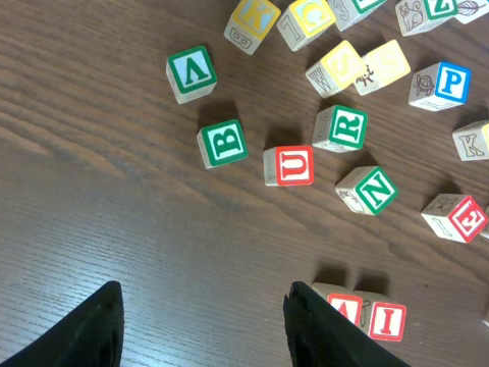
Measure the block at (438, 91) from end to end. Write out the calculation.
Actual span: about 4.1 cm
Edge pixels: (435, 110), (445, 62)
Span in the image = sqrt((445 - 435)^2 + (110 - 62)^2) = 49 px
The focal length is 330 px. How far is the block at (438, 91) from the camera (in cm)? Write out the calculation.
Distance from the camera = focal length * actual span / span in the image = 330 * 4.1 / 49 = 27.6 cm
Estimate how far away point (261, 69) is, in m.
0.283
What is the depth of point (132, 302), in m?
0.269
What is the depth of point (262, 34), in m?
0.252
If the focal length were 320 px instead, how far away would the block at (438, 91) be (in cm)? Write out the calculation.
Distance from the camera = focal length * actual span / span in the image = 320 * 4.1 / 49 = 26.8 cm
